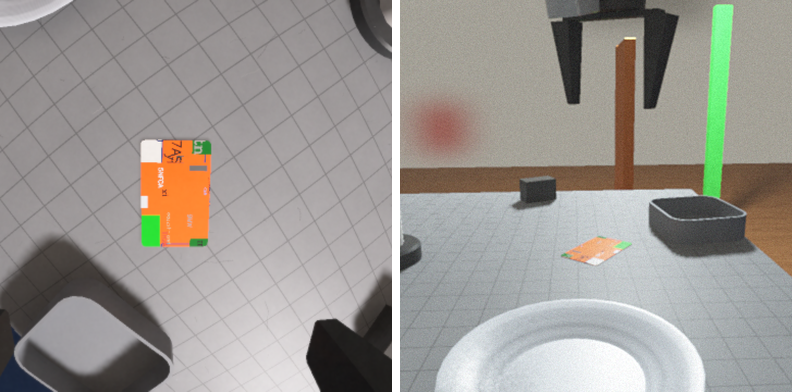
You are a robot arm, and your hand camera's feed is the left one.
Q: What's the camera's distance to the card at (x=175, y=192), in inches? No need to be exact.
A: Around 11in
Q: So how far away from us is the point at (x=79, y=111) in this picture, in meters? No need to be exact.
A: Around 0.25m
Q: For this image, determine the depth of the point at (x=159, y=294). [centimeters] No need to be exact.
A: Around 29cm
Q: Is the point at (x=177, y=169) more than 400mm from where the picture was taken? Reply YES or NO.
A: NO
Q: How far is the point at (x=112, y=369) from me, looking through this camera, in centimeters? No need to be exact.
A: Around 30cm
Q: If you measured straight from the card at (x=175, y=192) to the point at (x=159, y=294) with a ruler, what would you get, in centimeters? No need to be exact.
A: Around 9cm
